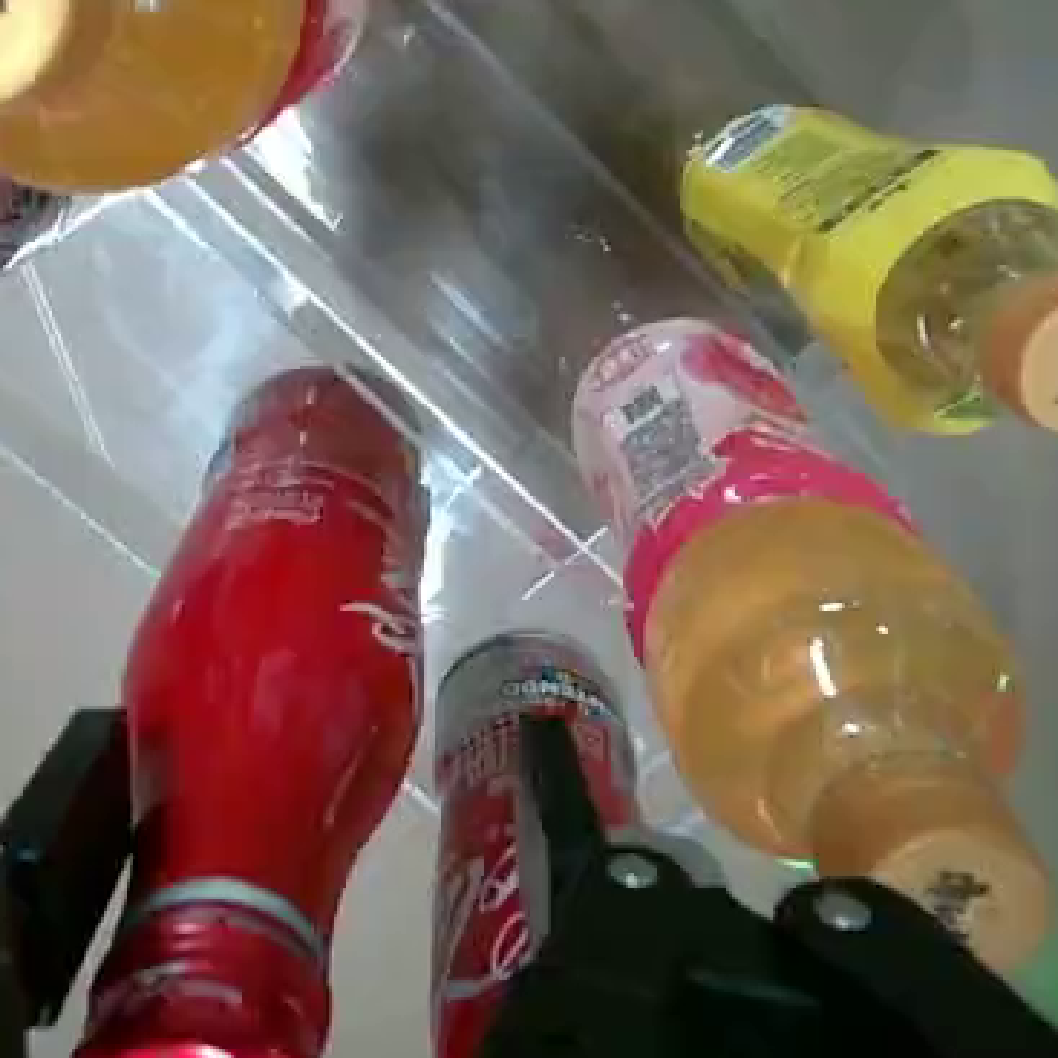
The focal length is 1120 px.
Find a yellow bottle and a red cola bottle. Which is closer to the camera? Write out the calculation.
Yellow bottle: pixel (947, 266), depth ~ 24.0 cm
Red cola bottle: pixel (275, 652), depth ~ 16.4 cm
Compare the depths: 16.4 < 24.0
Answer: red cola bottle
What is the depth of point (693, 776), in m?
0.205
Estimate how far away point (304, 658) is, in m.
0.164
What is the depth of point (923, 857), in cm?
15.8
